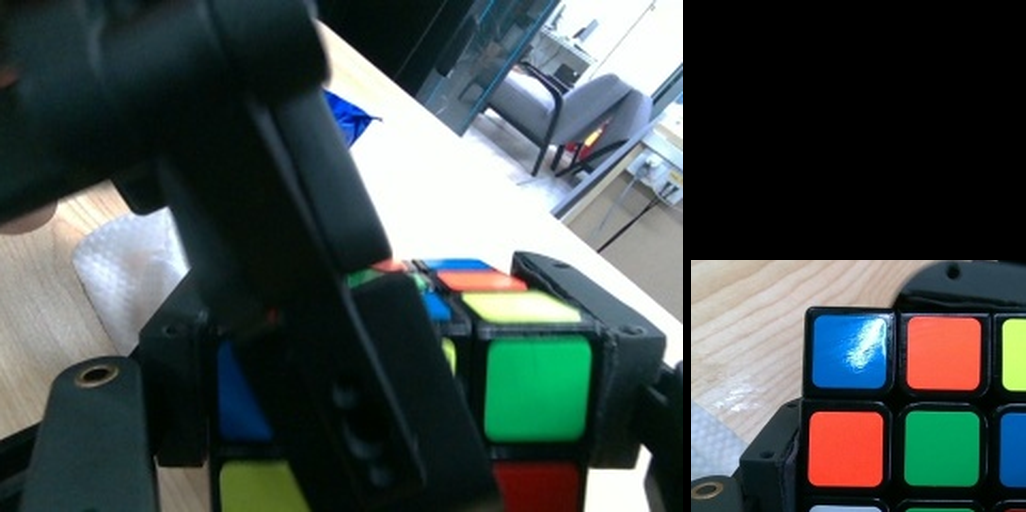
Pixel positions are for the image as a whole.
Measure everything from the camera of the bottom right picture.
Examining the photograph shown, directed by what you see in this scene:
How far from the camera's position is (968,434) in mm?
73

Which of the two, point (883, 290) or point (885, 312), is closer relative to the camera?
point (885, 312)

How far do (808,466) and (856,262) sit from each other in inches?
8.62

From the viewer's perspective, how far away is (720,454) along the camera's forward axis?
15.2cm

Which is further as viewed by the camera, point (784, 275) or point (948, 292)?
point (784, 275)

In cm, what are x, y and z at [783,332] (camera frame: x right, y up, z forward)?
(-4.0, 2.8, 20.3)

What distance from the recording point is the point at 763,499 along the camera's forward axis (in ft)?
0.234

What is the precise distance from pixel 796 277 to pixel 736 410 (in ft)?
0.338

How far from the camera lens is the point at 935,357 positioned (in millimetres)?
76

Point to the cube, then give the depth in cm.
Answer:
(940, 445), 7.3 cm

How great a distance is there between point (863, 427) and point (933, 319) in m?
0.027

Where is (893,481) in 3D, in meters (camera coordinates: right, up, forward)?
(0.007, -0.020, 0.074)

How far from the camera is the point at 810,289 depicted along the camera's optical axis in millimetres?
231

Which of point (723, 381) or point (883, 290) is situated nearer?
point (723, 381)

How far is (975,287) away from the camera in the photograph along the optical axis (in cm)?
7.7

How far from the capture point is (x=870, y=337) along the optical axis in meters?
0.077

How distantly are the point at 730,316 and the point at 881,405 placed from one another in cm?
14.3

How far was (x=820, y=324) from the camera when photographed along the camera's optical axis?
0.079 m
